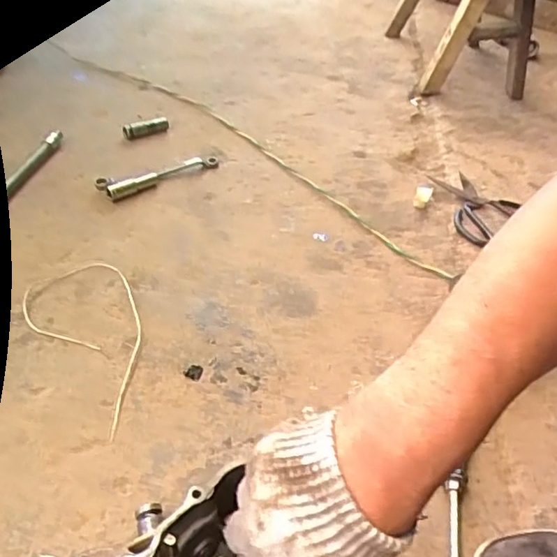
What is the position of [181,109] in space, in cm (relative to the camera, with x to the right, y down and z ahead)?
(-17.3, -30.2, 99.3)

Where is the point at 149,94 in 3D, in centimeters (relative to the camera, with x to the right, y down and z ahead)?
(-23.6, -33.7, 101.5)

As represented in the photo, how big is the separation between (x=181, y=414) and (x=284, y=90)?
2.438 feet

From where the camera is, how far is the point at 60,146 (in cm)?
86.1

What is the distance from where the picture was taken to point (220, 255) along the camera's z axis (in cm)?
72.8

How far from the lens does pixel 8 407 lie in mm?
532

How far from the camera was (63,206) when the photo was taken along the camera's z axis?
78.0cm

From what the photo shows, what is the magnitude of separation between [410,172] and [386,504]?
74.8 cm

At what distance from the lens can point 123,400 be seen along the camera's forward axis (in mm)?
550

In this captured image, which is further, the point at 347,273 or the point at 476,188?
the point at 476,188

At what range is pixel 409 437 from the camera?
0.301 meters

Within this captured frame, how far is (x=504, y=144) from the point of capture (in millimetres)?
1096

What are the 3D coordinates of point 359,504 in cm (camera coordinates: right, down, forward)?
(4.4, 12.1, 29.8)

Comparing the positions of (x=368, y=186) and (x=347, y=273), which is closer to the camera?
(x=347, y=273)

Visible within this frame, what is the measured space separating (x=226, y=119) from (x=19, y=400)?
64.1cm

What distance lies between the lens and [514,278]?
314mm

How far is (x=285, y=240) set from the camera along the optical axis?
2.522 ft

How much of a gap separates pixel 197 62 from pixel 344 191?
1.718 feet

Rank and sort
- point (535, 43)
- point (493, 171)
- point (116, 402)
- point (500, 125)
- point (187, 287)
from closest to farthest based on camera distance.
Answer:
point (116, 402) < point (187, 287) < point (493, 171) < point (500, 125) < point (535, 43)

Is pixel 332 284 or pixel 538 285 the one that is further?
pixel 332 284

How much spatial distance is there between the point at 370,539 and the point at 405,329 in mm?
392

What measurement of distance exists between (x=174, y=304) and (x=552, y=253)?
0.443 meters

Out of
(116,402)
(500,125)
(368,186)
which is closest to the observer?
(116,402)
